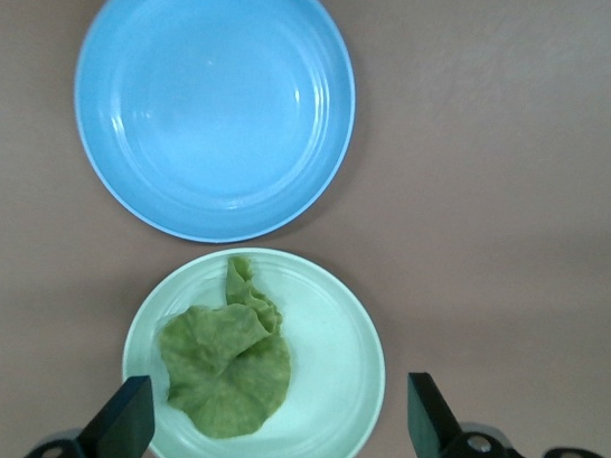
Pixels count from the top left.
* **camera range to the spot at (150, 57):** 33 centimeters.
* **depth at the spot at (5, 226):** 36 centimeters.
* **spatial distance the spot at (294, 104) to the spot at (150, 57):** 12 centimeters.
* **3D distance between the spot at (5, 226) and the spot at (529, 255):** 43 centimeters.
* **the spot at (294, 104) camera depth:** 33 centimeters.
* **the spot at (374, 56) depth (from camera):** 33 centimeters.
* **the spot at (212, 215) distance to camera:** 34 centimeters.
